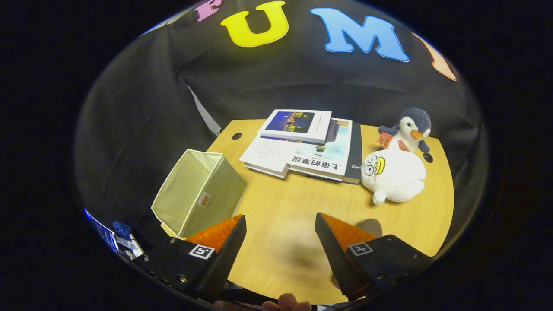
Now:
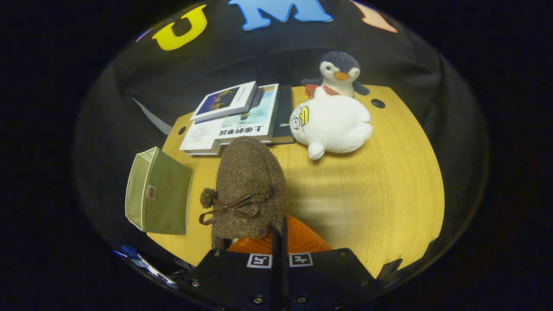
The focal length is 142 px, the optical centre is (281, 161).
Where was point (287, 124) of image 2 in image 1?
[359, 167]
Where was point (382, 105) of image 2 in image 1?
[431, 159]
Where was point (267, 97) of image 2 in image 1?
[342, 134]
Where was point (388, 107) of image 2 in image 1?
[435, 162]
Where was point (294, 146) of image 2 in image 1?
[357, 187]
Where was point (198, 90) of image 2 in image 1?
[264, 99]
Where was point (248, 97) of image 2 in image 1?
[327, 129]
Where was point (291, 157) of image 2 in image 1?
[353, 196]
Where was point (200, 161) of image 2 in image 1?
[257, 176]
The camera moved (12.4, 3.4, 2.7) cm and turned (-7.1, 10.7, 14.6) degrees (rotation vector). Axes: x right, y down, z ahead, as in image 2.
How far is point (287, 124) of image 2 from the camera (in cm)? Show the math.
Match in image 1: (359, 167)
Lens distortion: too large to triangulate
Depth by eye ~ 35.9 cm
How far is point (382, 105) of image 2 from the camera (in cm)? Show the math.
Match in image 1: (431, 159)
Lens distortion: too large to triangulate
Depth by eye ~ 36.6 cm
